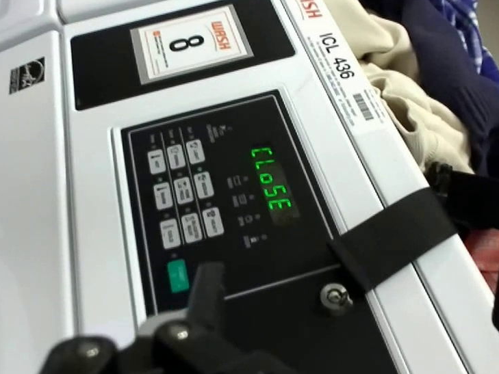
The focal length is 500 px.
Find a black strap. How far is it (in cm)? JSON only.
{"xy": [397, 237], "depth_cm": 32.5}
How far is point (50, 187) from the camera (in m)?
0.397
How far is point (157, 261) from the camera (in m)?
0.342
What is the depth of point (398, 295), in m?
0.309
